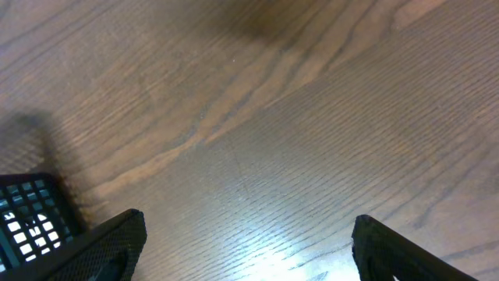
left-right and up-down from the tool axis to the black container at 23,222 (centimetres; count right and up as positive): (-22.1, -10.6)
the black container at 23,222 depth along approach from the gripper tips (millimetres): 117
